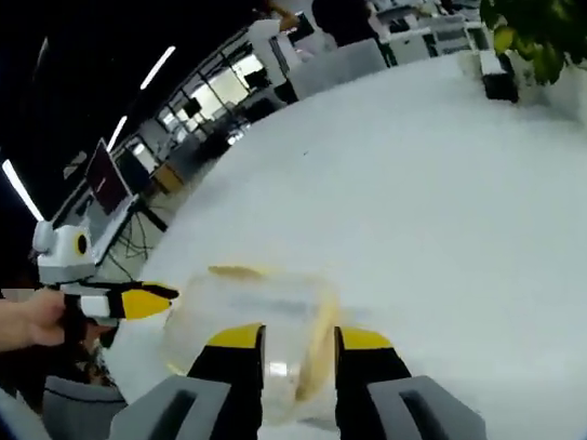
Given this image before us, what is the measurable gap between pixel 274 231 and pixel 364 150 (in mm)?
209

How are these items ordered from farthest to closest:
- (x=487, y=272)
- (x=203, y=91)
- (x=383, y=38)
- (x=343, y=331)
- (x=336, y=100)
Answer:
(x=203, y=91) > (x=383, y=38) > (x=336, y=100) > (x=487, y=272) > (x=343, y=331)

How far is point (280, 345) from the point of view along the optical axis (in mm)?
206

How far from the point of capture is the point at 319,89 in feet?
3.057

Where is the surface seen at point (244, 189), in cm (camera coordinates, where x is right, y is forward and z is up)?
(-11.4, 52.5, 7.1)

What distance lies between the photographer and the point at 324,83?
907mm

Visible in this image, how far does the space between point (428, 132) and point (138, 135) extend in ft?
20.147

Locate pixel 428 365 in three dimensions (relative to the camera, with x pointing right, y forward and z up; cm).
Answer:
(10.3, 12.5, -11.0)

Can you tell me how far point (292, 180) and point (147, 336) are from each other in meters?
0.420

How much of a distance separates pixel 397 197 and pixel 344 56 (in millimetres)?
877

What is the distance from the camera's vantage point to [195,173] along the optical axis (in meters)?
4.569

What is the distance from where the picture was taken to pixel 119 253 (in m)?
0.824

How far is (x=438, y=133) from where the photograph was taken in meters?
0.300

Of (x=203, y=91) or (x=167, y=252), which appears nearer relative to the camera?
(x=167, y=252)

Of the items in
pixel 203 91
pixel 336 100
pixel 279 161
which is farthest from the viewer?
pixel 203 91

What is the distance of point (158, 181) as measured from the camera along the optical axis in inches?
172.99

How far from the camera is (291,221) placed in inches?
13.49

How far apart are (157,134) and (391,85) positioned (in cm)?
572.6

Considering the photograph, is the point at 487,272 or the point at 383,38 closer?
the point at 487,272

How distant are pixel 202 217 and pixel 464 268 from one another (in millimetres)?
557

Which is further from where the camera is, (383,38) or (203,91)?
(203,91)

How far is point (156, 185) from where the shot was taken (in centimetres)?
444.7

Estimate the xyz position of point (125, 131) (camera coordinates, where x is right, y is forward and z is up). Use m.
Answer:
(-4.323, 4.414, 2.324)
